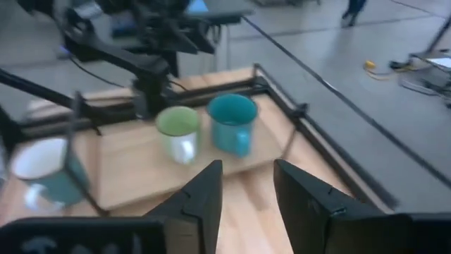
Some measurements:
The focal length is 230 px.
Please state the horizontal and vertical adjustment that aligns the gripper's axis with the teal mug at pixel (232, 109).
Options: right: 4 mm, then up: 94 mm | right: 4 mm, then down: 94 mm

right: 4 mm, then down: 94 mm

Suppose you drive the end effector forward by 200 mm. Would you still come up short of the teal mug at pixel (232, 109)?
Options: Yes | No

Yes

